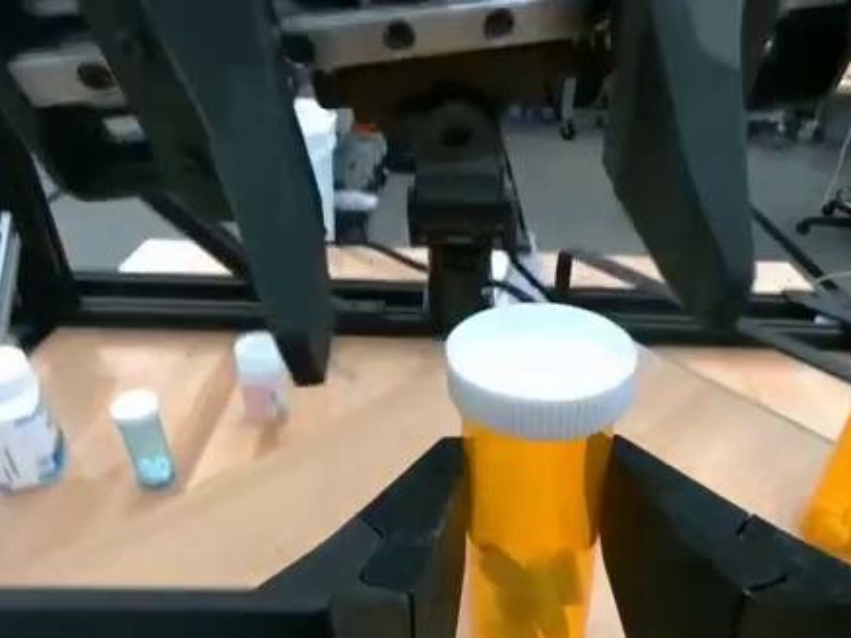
### How do the white bottle at (18, 435) and the white cap at (537, 355) compare, which is closer to the camera?
The white cap, it seems.

### Do you know how wide the white cap at (537, 355) is? In m, please.
0.024 m wide.

